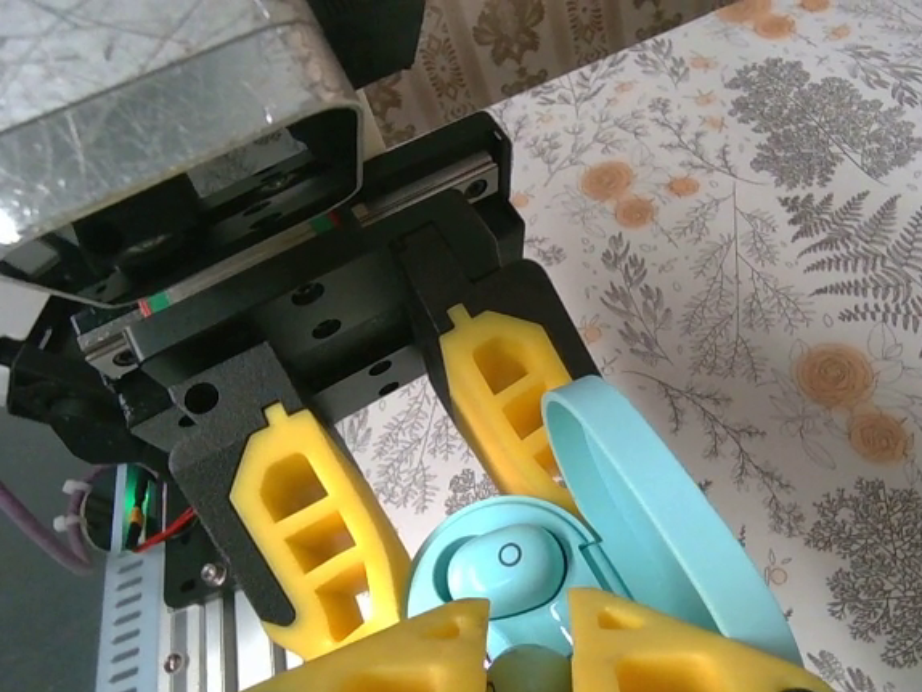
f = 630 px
[request] I need the gripper to get away from the case @ (643,498). In the image, should it go down or up?
[reply] down
[request] which way does the seated earbud @ (501,572) need to move to get to the case @ (643,498)? left or right?
[reply] right
